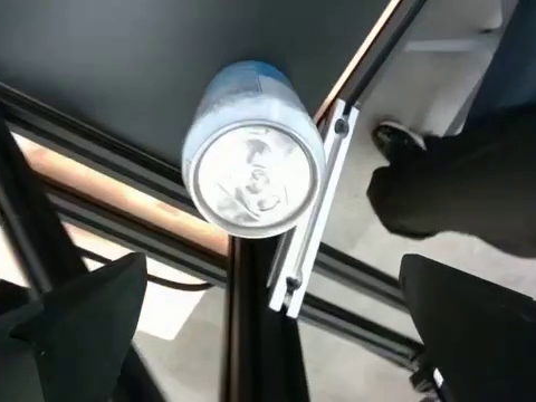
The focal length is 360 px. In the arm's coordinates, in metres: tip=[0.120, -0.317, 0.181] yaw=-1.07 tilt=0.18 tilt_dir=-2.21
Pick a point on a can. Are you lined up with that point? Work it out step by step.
Can: at (252, 149)
Going straight down, the gripper lands at: (259, 207)
Offset right in the image ≈ -0.002 m
Offset up in the image ≈ 0.023 m
Image right, in the arm's axes = (cos(yaw), sin(yaw)) = (cos(-1.07), sin(-1.07)) = (0.480, -0.877)
Image up, in the arm's axes = (-sin(yaw), cos(yaw)) = (0.877, 0.480)
Move = offset right × image right + offset up × image up = -0.002 × (0.480, -0.877) + 0.023 × (0.877, 0.480) = (0.019, 0.013) m
New position = tip + move = (0.120, -0.317) + (0.019, 0.013) = (0.139, -0.304) m
Distance to move = √(0.019² + 0.013²) = 0.023 m
Lined up (within 0.02 m)? 0.023 ≥ 0.02, so no
